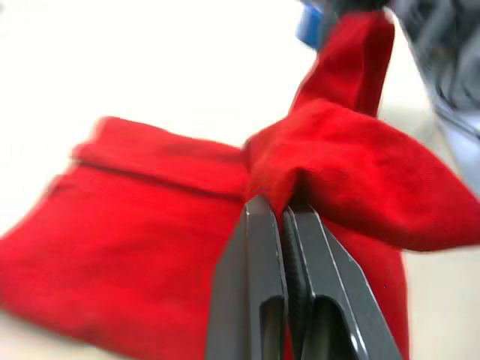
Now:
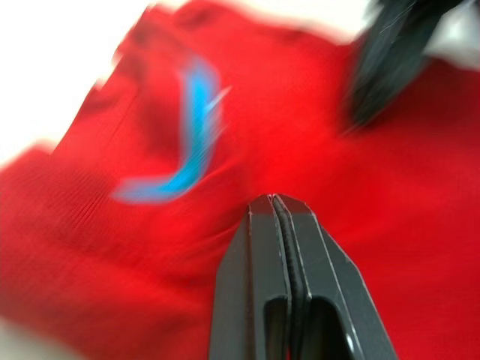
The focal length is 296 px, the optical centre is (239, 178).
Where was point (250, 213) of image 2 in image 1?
on the gripper
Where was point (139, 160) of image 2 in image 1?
hidden
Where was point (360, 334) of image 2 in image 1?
on the gripper
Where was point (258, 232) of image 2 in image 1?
on the gripper
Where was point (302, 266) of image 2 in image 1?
on the gripper
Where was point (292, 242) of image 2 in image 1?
on the gripper
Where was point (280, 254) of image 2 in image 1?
on the gripper
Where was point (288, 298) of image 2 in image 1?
on the gripper
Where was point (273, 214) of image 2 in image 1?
on the gripper
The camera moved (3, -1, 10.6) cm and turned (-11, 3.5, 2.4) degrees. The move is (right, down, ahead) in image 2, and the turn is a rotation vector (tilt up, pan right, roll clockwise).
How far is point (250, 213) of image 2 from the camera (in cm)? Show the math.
Same point in image 1: it moves with the camera, so can't triangulate
Depth ≈ 7.7 cm
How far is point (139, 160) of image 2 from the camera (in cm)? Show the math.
Same point in image 1: hidden, so can't triangulate
Depth ≈ 11.1 cm
